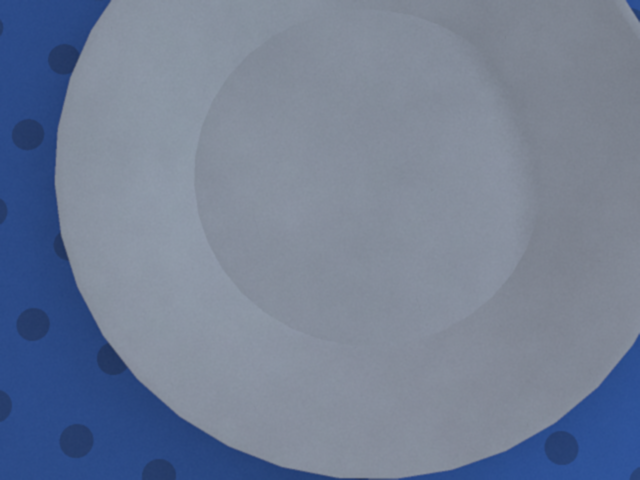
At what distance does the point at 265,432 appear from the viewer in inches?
18.18

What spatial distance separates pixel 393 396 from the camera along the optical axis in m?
0.472

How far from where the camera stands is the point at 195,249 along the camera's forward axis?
48.7 cm

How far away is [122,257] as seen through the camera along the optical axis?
0.477 m

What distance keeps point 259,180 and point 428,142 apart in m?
0.060

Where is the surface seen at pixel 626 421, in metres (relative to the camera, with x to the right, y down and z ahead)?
(0.103, 0.061, 0.481)

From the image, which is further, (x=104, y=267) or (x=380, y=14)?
(x=380, y=14)

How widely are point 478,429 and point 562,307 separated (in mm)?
51

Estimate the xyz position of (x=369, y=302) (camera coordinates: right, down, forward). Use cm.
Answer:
(1.7, 2.1, 48.5)

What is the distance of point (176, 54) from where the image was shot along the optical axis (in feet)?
1.630

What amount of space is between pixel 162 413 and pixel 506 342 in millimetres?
118

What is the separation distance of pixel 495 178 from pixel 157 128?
0.118m

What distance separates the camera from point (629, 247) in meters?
0.477

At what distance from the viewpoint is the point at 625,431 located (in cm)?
48.0

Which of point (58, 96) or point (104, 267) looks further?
point (58, 96)

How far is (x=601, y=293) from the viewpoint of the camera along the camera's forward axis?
1.559 ft
